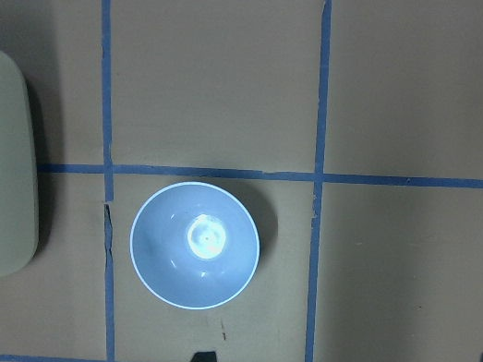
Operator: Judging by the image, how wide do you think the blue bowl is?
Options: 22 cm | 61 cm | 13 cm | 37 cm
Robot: 13 cm
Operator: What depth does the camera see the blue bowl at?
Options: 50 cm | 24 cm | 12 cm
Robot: 50 cm
